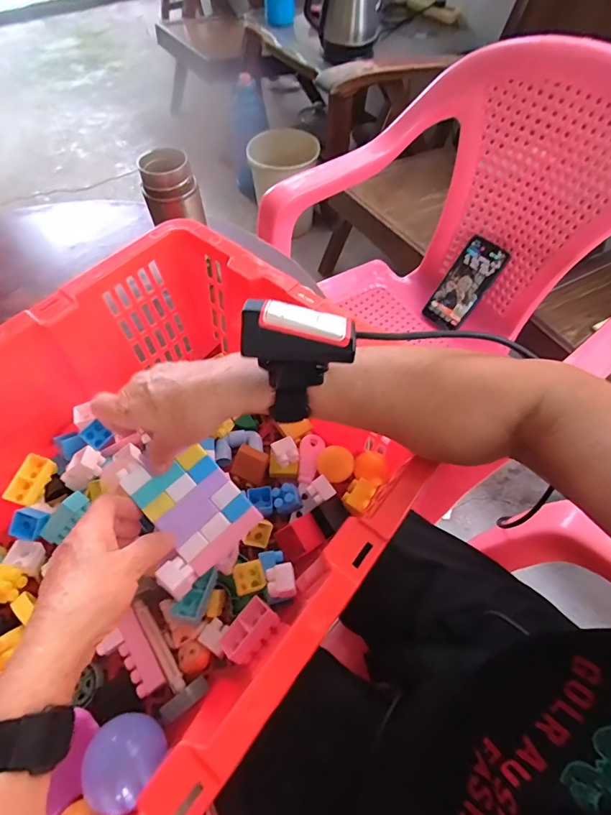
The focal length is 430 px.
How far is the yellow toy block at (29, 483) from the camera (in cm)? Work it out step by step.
Edge pixels: (46, 457), (17, 504)
True span across the view ≈ 5.5 cm
Span in pixels = √((46 - 17)² + (504 - 457)²) = 55 px
Distance = focal length · true span / span in pixels = 430 · 5.5 / 55 = 43.0 cm
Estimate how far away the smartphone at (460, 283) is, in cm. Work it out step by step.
Edge pixels: (494, 243), (436, 326)
True span across the view ≈ 18.1 cm
Span in pixels = √((494 - 436)² + (326 - 243)²) = 101 px
Distance = focal length · true span / span in pixels = 430 · 18.1 / 101 = 77.1 cm
